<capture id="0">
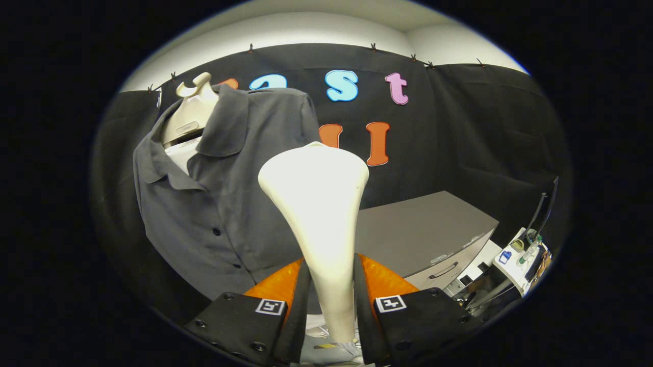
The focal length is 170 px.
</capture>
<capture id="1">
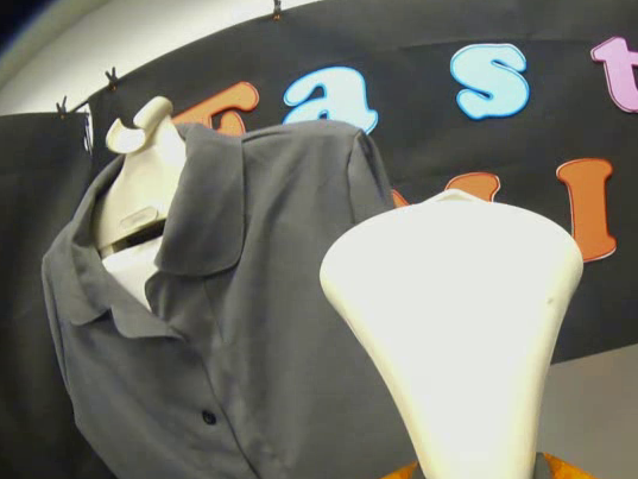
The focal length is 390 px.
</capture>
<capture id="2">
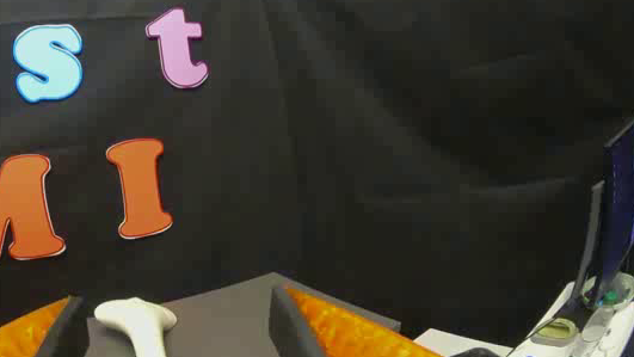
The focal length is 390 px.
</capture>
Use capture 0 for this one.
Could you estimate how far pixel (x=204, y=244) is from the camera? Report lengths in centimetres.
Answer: 24.3
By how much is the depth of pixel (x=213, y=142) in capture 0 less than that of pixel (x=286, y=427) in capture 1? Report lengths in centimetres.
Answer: 13.1
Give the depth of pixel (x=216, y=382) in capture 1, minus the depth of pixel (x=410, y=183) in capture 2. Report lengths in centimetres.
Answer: -83.6
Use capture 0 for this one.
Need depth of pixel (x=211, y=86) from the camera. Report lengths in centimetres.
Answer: 20.3
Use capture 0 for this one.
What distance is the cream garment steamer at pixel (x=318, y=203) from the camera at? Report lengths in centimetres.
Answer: 12.0
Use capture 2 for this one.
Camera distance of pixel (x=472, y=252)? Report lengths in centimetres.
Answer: 107.7
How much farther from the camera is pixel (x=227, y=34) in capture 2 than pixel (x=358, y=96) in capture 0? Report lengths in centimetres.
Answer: 40.7
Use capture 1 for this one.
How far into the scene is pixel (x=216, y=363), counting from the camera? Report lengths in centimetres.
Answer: 34.4
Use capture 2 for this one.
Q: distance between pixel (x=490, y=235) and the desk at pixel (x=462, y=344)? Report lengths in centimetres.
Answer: 62.6
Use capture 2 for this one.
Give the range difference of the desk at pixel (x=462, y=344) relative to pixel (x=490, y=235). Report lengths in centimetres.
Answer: -55.4
